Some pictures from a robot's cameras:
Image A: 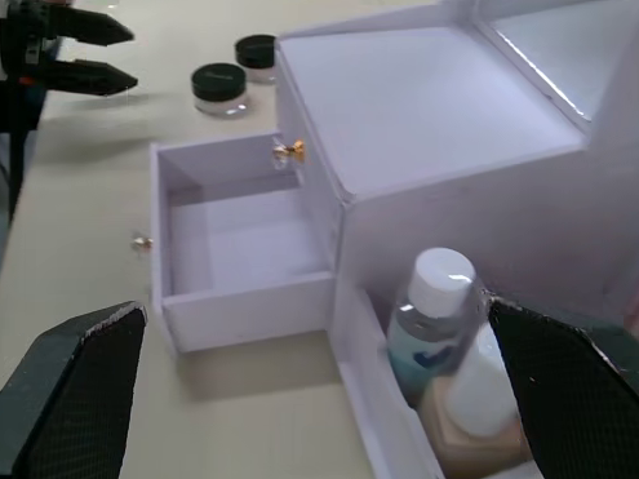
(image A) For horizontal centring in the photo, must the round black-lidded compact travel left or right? right
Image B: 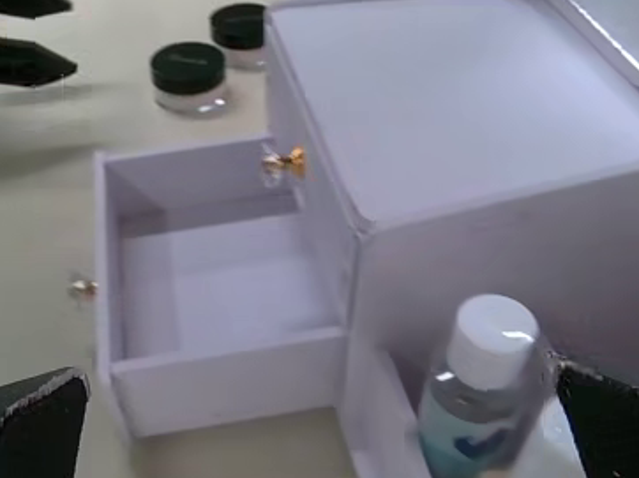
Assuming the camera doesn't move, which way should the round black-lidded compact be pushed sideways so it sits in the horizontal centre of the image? right
